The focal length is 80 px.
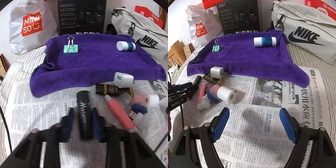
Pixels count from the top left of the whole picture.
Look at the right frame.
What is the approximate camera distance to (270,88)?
16.8 cm

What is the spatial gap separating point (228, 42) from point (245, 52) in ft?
0.479

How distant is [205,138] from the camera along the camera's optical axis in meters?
0.048

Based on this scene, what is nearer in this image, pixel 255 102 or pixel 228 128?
pixel 228 128

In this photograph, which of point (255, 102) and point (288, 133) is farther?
point (255, 102)

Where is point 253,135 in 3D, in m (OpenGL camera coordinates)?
(0.003, -0.087, -0.115)

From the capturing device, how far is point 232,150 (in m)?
0.100

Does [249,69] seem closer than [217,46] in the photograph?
Yes

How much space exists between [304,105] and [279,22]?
11.43 inches

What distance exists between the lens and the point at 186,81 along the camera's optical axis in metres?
0.231

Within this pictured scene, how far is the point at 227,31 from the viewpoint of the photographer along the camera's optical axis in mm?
375

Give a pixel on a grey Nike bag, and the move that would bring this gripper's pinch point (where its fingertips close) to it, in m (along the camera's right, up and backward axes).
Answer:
(311, 32), offset (0.190, 0.221, -0.041)

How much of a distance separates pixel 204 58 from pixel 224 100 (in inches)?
9.66

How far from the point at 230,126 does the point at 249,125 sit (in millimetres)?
36

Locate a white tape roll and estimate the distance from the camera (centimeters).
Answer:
(226,95), 14.2 centimeters

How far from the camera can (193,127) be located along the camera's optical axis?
0.129 m

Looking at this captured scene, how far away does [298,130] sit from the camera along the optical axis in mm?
60

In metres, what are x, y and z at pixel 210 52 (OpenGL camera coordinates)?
(-0.184, 0.140, -0.302)

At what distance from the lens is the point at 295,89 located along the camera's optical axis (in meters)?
0.156
